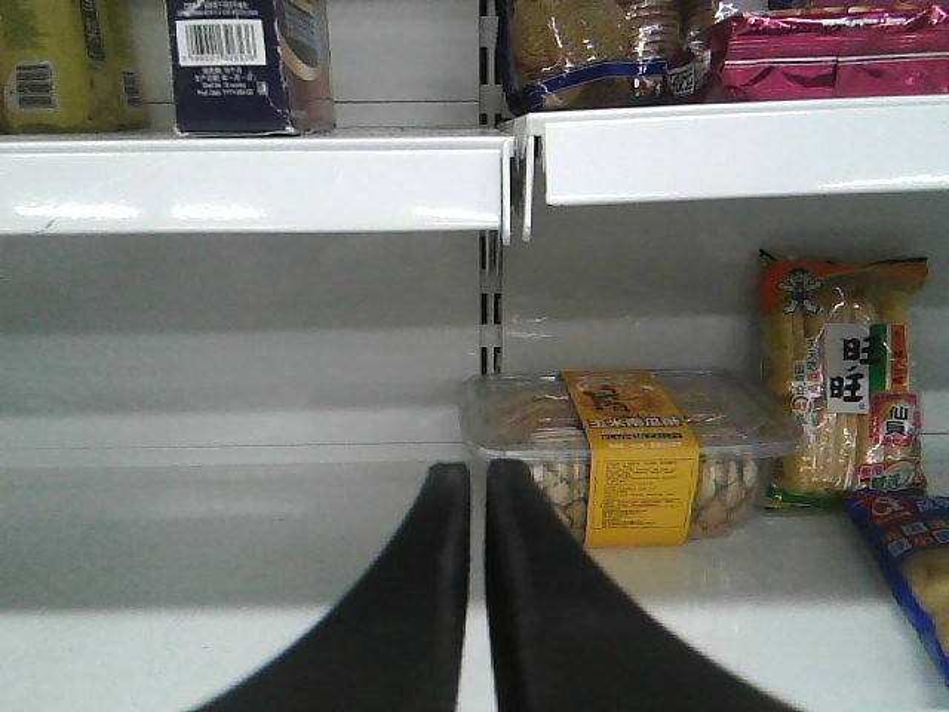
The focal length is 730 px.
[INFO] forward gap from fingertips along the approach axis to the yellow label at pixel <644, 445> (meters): 0.332
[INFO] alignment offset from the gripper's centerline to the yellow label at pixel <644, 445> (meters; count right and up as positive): [+0.119, -0.177]
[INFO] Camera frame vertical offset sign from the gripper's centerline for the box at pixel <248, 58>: up
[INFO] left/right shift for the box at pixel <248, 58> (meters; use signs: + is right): -0.081
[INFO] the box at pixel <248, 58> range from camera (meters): 0.273
